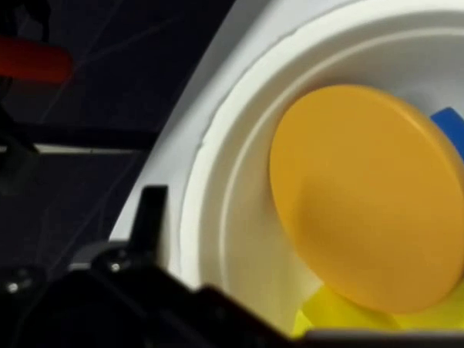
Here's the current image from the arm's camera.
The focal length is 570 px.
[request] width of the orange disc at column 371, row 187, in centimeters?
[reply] It's about 7.3cm across.
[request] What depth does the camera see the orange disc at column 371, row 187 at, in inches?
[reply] Looks like 6.8in.
